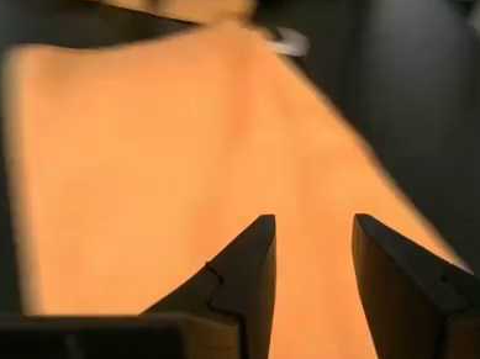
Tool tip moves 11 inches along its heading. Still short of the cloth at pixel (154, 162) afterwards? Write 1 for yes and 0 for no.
0
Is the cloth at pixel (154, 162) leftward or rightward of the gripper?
left
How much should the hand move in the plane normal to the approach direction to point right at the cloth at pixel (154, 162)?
3.5 inches to the left, 1.1 inches down
